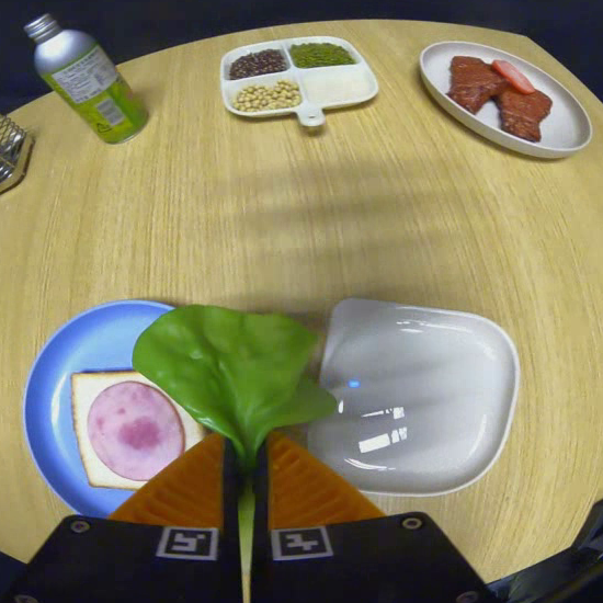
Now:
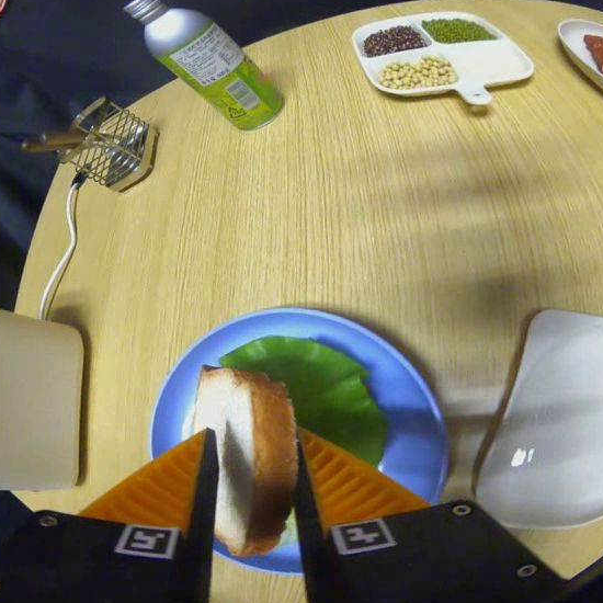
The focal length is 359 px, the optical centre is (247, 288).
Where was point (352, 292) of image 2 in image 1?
[186, 287]
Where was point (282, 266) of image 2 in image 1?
[129, 267]
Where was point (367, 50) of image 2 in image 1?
[231, 73]
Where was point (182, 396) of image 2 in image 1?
[50, 388]
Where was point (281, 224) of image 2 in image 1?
[129, 229]
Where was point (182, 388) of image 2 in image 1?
[49, 381]
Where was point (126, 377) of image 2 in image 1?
out of view
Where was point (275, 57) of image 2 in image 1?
[152, 74]
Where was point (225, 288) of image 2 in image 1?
[81, 287]
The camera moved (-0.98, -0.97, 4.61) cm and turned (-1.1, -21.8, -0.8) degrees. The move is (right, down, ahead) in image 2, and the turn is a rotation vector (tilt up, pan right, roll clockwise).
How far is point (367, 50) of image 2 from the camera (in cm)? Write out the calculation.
Same point in image 1: (231, 73)
Lens distortion: too large to triangulate
Estimated depth: about 27.5 cm
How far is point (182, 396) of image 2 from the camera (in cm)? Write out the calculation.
Same point in image 1: (50, 388)
Lens distortion: too large to triangulate
Estimated depth: about 25.2 cm
